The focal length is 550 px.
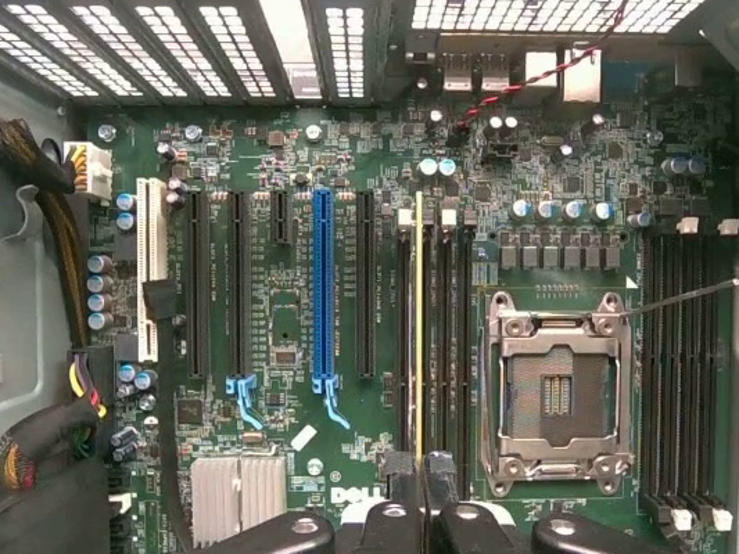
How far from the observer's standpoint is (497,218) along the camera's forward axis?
271mm

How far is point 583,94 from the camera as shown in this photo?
0.244m

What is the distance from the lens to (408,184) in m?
0.272

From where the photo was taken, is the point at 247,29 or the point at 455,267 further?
the point at 455,267

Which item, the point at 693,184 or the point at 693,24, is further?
the point at 693,184

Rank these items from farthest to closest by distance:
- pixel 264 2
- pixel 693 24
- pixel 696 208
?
1. pixel 696 208
2. pixel 693 24
3. pixel 264 2

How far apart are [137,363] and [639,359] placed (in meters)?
0.251

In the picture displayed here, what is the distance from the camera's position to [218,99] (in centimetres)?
26.3

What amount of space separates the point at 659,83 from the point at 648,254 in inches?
3.28

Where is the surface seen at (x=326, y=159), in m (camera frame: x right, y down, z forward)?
(-0.021, -0.057, 0.272)

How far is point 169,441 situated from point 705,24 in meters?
0.303

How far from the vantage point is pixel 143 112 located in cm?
27.2

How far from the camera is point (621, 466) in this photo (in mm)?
266

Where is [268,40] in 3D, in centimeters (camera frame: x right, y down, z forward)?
(-3.7, -8.6, 20.3)

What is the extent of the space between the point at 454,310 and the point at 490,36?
12.5cm

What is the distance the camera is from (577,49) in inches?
9.57

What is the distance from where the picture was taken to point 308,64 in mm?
227

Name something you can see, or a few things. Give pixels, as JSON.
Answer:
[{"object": "ram", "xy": [419, 308]}]
